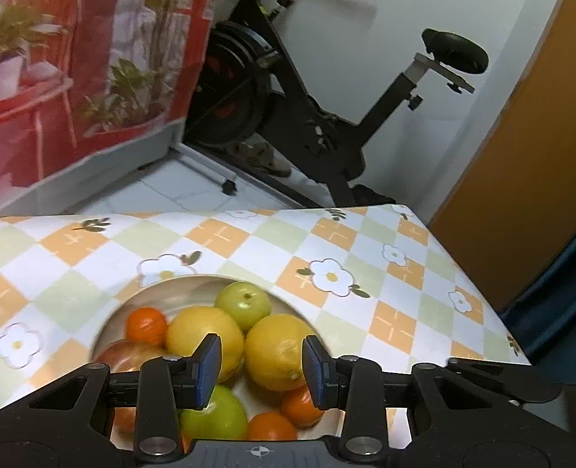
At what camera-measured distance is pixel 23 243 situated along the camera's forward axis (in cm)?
28.1

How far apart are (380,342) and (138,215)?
30.6 cm

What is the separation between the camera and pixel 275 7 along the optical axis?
99.4 cm

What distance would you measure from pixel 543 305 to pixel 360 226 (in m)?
0.644

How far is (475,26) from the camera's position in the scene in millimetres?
968

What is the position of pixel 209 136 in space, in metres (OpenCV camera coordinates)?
(-0.300, -0.384, 1.306)

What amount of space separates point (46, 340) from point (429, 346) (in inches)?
15.28

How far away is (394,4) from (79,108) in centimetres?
110.5

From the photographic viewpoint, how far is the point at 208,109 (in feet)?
4.038

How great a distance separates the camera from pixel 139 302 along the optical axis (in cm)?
26.2

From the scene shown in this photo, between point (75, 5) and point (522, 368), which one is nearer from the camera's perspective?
point (522, 368)

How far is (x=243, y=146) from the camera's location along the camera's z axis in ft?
4.574

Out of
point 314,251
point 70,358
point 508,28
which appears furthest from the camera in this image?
point 508,28

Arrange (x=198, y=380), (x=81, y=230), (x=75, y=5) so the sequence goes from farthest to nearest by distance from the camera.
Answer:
(x=75, y=5)
(x=81, y=230)
(x=198, y=380)

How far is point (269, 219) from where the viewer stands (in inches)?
17.50

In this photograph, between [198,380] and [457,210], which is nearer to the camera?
[198,380]

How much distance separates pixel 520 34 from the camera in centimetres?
89.8

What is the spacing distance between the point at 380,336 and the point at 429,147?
3.715 feet

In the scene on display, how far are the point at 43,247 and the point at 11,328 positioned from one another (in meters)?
0.099

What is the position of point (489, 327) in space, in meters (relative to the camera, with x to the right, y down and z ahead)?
(0.288, 0.126, 0.425)

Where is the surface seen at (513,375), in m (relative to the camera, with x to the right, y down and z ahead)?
(0.155, 0.091, 0.186)

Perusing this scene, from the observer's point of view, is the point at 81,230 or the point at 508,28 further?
the point at 508,28

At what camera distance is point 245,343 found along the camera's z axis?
0.239m
